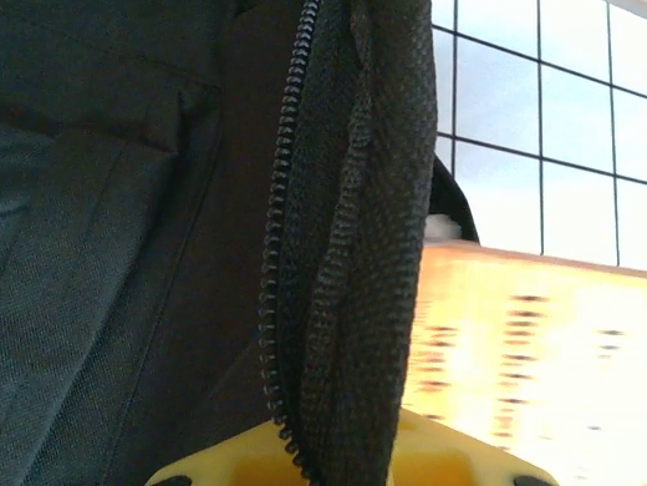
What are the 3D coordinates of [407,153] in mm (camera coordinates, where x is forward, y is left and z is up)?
(72, -12, 13)

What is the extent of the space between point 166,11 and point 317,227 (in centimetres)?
31.7

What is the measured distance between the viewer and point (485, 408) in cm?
15.7

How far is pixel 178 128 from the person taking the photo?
12.35 inches

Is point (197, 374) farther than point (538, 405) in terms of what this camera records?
Yes

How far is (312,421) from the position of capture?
68mm

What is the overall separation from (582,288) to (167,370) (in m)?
0.223

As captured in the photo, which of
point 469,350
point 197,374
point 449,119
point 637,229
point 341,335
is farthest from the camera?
point 637,229

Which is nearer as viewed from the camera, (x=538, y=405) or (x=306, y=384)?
(x=306, y=384)

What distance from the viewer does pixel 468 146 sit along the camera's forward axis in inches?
16.99

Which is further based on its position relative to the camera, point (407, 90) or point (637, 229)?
point (637, 229)

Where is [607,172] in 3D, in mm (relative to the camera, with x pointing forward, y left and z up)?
(492, -292, 72)

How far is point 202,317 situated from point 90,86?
0.514ft

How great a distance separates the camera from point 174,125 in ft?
1.024

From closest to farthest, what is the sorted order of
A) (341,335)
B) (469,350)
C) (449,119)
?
(341,335) → (469,350) → (449,119)

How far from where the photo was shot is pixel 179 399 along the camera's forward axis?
282 millimetres

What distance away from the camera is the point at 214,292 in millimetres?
296

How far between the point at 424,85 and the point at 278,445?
0.059 m

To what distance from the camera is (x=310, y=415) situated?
6.8 centimetres

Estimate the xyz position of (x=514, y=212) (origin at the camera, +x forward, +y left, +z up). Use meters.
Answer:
(0.440, -0.174, 0.028)

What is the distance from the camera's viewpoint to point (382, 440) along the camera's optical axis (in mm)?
61

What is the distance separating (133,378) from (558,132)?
1.412 feet
